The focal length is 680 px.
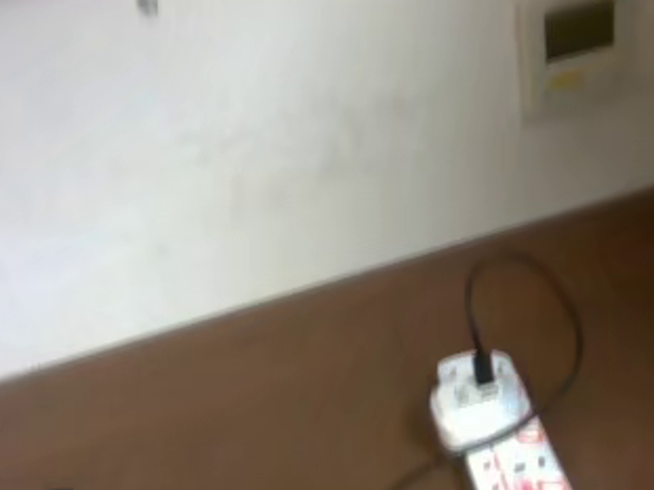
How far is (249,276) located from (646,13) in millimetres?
522

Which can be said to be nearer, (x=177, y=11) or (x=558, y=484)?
(x=558, y=484)

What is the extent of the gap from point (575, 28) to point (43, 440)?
67.8cm

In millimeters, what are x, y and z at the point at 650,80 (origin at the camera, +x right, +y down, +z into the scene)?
(372, -190, 751)

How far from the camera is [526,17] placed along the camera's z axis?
69.0 centimetres

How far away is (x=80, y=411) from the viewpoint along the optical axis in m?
0.715

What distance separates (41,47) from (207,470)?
39.3cm

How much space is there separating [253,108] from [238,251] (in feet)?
0.526

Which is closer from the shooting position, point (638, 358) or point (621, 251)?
point (638, 358)

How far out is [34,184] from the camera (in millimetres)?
692

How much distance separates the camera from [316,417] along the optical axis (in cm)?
62.3

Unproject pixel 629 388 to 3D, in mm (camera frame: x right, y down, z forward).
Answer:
(263, 124, 559)

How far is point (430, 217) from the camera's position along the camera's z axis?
2.577 feet

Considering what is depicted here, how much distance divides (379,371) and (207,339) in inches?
8.32

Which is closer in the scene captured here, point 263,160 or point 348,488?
point 348,488

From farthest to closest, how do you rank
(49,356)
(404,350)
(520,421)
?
(49,356), (404,350), (520,421)

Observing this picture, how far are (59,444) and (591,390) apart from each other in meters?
0.500

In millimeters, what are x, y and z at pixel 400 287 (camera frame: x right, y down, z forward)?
(84, 48, 764)

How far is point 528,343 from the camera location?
0.637 metres

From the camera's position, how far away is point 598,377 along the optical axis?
1.901 ft

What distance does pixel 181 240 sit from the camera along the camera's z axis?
746 millimetres

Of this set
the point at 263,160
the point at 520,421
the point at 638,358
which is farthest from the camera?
the point at 263,160

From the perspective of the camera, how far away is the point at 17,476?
2.155 ft
